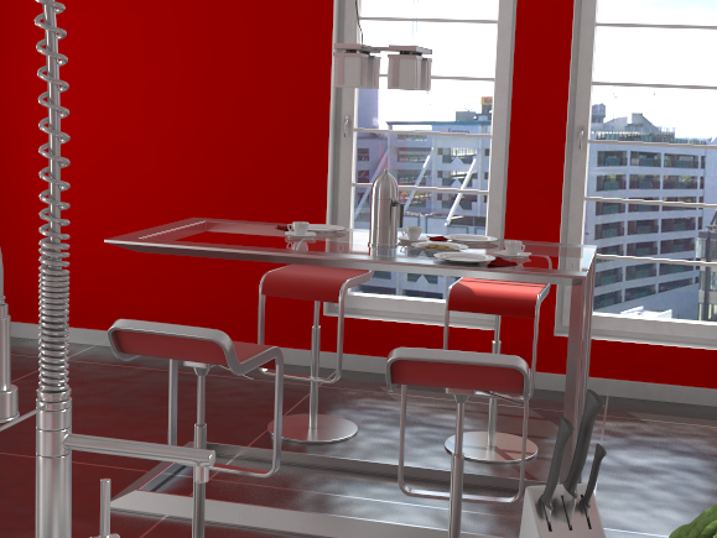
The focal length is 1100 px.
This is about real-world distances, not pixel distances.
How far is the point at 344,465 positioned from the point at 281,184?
2.09 m

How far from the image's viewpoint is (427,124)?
6.06 meters

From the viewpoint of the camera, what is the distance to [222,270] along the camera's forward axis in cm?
636

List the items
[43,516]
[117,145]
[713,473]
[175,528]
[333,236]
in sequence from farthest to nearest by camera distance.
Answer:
1. [117,145]
2. [713,473]
3. [333,236]
4. [175,528]
5. [43,516]

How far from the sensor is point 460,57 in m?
5.96

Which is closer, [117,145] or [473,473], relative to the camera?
[473,473]

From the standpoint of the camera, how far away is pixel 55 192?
50.5 inches

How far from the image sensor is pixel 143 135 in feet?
20.9

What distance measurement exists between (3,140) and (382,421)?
2990 mm

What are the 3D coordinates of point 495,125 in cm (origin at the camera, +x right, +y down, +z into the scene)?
(75, -78, 594)

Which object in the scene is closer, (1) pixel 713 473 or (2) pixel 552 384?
(1) pixel 713 473

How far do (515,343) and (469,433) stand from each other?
1005 millimetres

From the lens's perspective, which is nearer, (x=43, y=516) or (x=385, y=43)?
(x=43, y=516)

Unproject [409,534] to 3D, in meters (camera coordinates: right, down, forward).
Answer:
(0.18, 0.93, 3.87)

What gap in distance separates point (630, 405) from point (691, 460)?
872 millimetres

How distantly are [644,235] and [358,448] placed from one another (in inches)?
80.8

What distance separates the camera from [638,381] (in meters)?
5.84

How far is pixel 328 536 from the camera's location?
3.89 m

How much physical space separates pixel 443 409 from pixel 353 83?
217 centimetres

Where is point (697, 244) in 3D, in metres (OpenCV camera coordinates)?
(1.80, -0.13, 5.78)

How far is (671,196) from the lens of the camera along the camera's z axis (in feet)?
18.9

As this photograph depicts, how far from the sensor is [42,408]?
130cm

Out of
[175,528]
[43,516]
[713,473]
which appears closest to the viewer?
[43,516]
